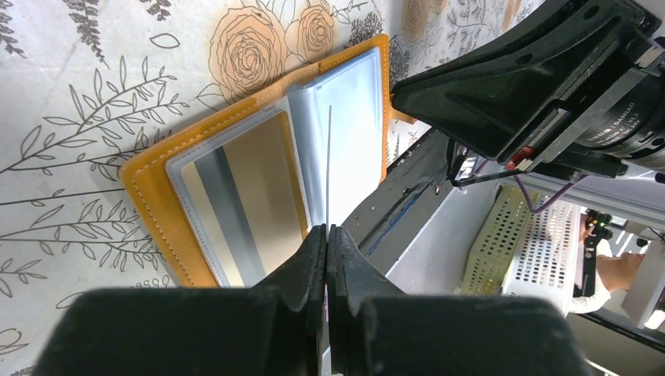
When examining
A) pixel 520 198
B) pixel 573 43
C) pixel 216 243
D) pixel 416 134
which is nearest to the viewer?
pixel 216 243

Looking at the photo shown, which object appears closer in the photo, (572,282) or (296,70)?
(296,70)

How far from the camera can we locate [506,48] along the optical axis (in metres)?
0.200

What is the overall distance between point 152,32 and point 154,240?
72 mm

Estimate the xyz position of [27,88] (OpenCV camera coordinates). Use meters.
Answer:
(-0.078, -0.026, 0.085)

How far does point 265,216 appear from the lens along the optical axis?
6.15 inches

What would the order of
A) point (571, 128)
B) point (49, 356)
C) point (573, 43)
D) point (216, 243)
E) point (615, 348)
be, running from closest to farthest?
point (49, 356) < point (216, 243) < point (573, 43) < point (571, 128) < point (615, 348)

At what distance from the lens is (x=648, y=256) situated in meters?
0.858

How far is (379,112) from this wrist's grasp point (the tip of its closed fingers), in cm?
9.3

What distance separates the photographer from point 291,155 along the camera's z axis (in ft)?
0.516

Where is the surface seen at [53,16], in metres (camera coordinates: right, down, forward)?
(-0.071, -0.044, 0.085)

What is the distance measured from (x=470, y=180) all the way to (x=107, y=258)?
0.355 meters

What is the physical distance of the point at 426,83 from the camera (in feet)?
0.704

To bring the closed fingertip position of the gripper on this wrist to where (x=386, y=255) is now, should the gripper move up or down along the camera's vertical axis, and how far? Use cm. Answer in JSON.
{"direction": "down", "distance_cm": 4.3}

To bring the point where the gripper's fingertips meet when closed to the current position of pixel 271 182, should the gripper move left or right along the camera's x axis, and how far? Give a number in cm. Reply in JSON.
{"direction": "left", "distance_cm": 2.6}

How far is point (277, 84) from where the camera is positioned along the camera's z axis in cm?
14.4

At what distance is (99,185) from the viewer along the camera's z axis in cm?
10.5

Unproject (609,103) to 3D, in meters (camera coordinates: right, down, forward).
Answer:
(0.147, -0.047, 0.178)

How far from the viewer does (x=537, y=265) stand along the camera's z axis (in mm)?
673

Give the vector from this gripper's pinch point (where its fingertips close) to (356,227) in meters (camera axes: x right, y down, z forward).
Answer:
(0.019, 0.009, 0.111)

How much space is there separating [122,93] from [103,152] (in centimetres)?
1.9

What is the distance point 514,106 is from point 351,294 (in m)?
0.185

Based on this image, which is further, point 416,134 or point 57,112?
point 416,134

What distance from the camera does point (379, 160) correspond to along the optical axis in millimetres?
225

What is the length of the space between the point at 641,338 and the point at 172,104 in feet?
15.911

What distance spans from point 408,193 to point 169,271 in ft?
0.783

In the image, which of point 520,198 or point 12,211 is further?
point 520,198
